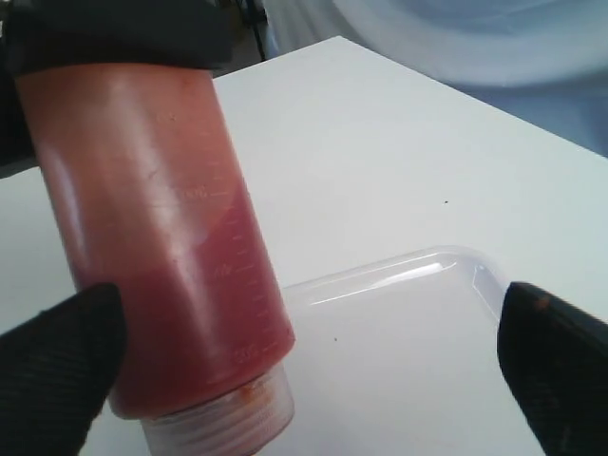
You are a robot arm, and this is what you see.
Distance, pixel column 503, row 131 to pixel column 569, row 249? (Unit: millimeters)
151 millimeters

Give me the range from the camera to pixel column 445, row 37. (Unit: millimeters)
1025 millimeters

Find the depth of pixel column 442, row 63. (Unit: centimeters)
106.0 centimeters

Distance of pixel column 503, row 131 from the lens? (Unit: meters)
0.410 meters

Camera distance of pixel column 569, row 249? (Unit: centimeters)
29.0 centimeters

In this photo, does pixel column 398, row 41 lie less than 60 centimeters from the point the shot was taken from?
no

